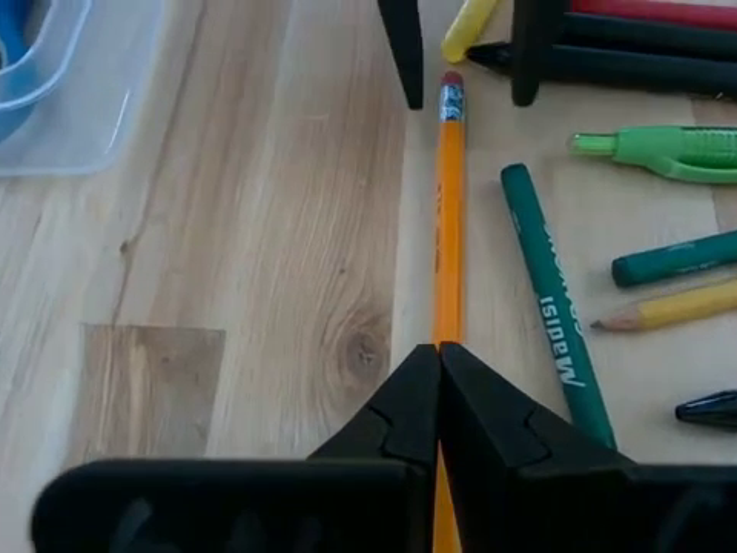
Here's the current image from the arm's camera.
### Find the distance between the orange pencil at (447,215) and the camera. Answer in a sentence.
The camera is separated from the orange pencil at (447,215) by 13.2 cm.

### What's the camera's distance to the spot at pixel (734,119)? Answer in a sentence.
The distance from the camera to the spot at pixel (734,119) is 14.0 cm.

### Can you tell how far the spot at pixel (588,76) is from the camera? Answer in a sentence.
Relative to the camera, the spot at pixel (588,76) sits at a depth of 14.7 cm.

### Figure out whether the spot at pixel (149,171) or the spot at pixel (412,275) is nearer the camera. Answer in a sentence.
Of the spot at pixel (412,275) and the spot at pixel (149,171), the shallower in depth is the spot at pixel (412,275).

